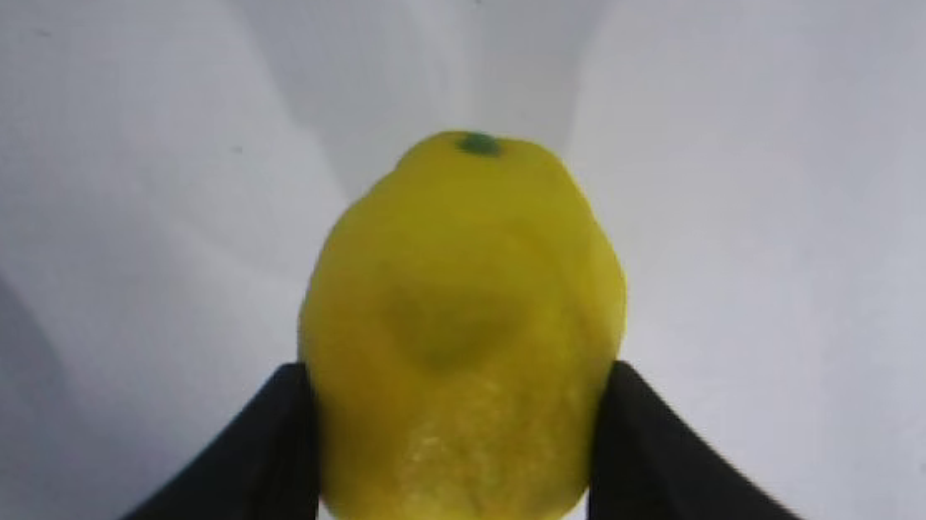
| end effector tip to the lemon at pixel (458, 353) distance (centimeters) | 2.3 |
